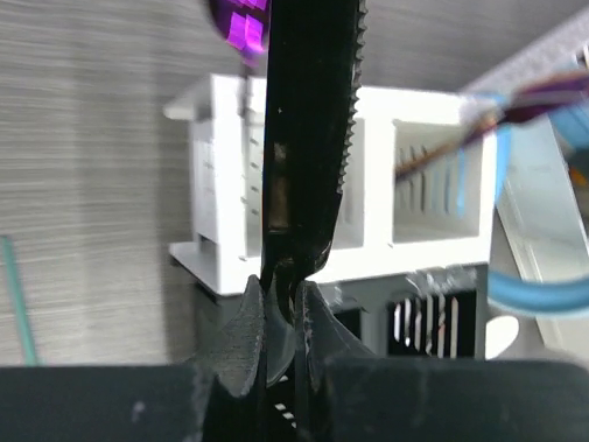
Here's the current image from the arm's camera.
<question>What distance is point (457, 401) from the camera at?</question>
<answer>Looks like 1.3 in.</answer>
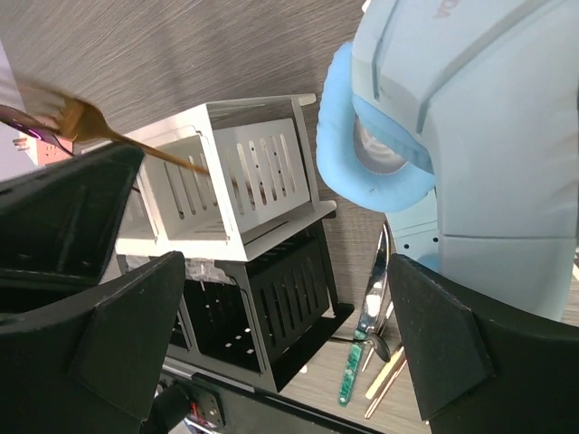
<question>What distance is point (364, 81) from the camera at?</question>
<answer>Looks like 5.5 in.</answer>
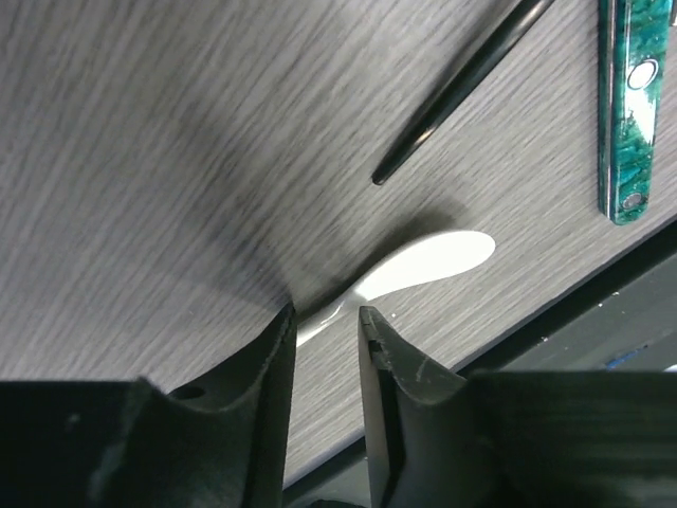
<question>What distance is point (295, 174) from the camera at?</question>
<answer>Looks like 4.4 in.</answer>
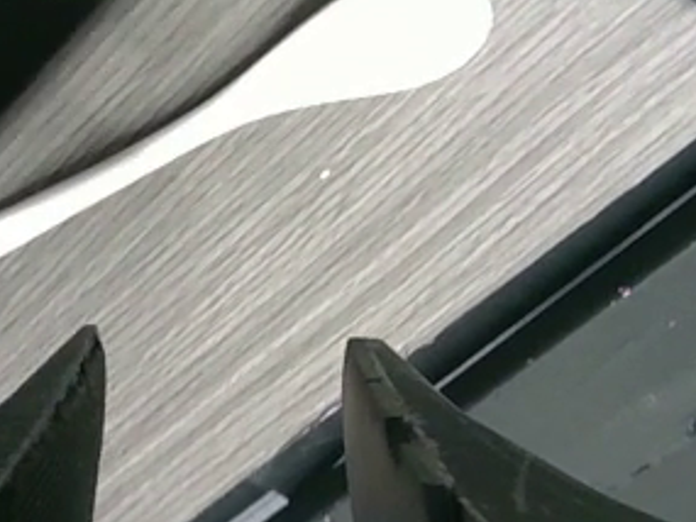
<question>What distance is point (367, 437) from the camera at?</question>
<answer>Looks like 4.4 in.</answer>
